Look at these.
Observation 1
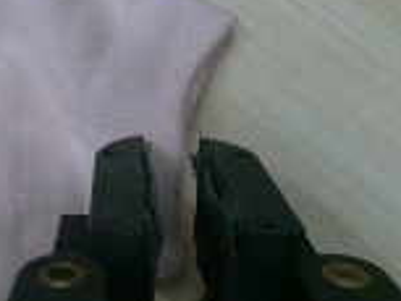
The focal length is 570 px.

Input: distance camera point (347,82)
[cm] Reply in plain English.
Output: About 13.1 cm.
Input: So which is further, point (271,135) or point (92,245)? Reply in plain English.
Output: Point (271,135) is deeper.
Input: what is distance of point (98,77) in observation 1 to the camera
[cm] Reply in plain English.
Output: 12.1 cm.
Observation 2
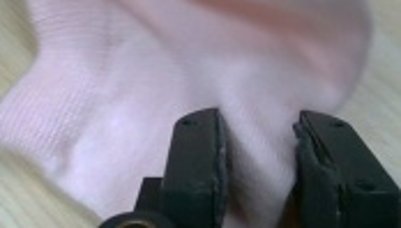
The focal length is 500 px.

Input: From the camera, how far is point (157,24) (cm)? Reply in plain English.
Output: About 11.2 cm.
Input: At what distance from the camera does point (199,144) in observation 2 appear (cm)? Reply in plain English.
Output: Roughly 8.2 cm.
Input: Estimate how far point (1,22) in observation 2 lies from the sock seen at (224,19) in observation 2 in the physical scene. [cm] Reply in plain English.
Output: About 6.6 cm, straight-line.
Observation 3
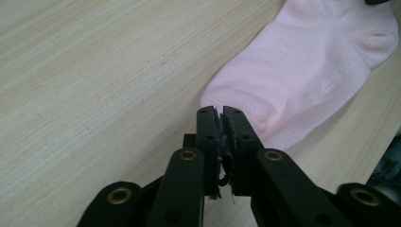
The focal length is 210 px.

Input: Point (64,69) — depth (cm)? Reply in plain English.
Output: Around 12.5 cm.
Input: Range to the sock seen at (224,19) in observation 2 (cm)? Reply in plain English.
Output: 10.7 cm.
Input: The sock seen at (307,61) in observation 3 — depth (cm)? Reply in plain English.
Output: Looks like 14.2 cm.
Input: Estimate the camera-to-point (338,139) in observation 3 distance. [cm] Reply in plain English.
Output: Looks like 13.8 cm.
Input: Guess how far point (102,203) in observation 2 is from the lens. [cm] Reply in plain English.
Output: I'd say 10.1 cm.
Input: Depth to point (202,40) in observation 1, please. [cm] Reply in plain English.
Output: Around 12.9 cm.
